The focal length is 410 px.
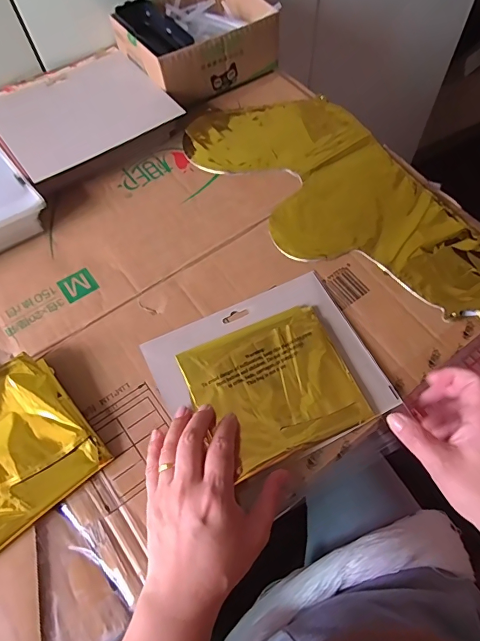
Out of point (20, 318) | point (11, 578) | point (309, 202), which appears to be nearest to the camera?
point (11, 578)

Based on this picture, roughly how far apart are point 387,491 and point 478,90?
1.541 m

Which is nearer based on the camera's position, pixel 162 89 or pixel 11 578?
pixel 11 578

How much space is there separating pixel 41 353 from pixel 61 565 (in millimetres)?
189

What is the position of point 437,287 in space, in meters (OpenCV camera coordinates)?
(0.212, -0.035, 0.431)

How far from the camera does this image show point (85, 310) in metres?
0.437

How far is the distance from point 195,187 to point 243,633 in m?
0.506

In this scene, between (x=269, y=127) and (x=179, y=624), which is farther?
(x=269, y=127)

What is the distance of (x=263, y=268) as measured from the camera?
0.453m

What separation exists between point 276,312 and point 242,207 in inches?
5.82

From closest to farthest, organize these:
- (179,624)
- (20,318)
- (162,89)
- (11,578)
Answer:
(179,624), (11,578), (20,318), (162,89)

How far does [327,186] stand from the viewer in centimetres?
49.4

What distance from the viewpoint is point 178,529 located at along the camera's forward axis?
11.37 inches

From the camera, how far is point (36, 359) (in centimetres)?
40.9

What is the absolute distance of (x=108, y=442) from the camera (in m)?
0.370

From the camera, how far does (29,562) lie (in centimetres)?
32.9

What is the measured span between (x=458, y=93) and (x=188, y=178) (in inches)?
54.77

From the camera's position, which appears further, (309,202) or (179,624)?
(309,202)

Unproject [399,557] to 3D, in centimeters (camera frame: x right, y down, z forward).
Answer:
(18.4, 27.3, 45.1)

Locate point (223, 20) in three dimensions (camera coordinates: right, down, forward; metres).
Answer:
(-0.021, -0.414, 0.603)

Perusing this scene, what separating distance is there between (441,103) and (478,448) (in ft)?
4.959

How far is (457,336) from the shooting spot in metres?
0.407

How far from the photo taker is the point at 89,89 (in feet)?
1.868
